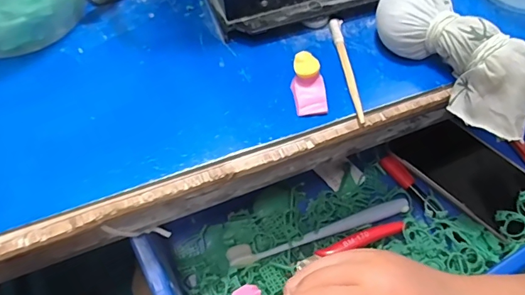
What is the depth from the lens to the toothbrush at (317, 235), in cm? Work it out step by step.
Edge pixels: (229, 265), (408, 202)
True size across the view ≈ 18.2 cm
Size in pixels = √((408 − 229)² + (265 − 202)²) = 190 px
Focal length ≈ 430 px
Depth = focal length × true size ÷ size in pixels = 430 × 18.2 ÷ 190 = 41.2 cm
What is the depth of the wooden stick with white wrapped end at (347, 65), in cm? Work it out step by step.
Edge pixels: (333, 18), (361, 126)
True size across the view ≈ 8.7 cm
Size in pixels = √((361 − 333)² + (126 − 18)²) = 112 px
Depth = focal length × true size ÷ size in pixels = 430 × 8.7 ÷ 112 = 33.4 cm
